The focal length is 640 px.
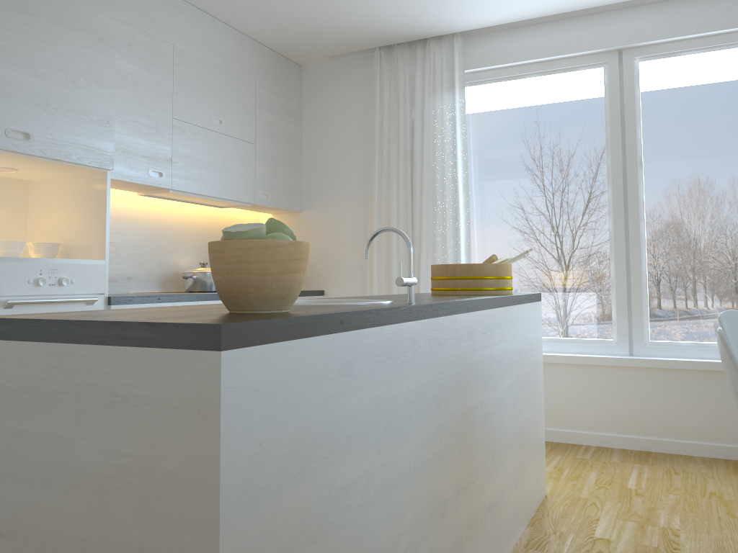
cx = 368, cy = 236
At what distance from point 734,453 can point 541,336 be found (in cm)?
151

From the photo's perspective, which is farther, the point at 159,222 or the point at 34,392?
the point at 159,222

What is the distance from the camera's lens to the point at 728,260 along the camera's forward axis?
147 inches

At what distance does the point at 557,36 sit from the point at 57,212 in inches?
125

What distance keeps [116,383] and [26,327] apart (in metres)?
0.23

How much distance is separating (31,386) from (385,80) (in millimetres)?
3840

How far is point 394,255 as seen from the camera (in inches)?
175

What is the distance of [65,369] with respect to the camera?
1.07 metres

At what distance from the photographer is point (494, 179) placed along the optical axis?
172 inches

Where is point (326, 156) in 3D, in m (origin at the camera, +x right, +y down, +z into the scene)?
(-0.33, -0.61, 4.85)

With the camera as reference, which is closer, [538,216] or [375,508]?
[375,508]

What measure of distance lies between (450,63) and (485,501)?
123 inches

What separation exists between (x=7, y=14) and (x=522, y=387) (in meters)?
2.60

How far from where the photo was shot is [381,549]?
1387 millimetres

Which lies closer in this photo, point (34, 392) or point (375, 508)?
point (34, 392)

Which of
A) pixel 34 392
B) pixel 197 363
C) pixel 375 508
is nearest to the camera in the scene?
pixel 197 363

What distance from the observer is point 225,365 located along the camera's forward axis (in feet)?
3.07

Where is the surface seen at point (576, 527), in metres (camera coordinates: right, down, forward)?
(0.85, 1.19, 2.61)

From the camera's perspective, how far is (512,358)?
2.51 metres

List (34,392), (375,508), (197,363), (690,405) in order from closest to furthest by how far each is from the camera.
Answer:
(197,363), (34,392), (375,508), (690,405)

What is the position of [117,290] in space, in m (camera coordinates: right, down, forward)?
(-1.49, 0.32, 3.77)

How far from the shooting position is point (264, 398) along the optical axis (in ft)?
3.35

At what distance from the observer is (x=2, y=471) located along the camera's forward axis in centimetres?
112
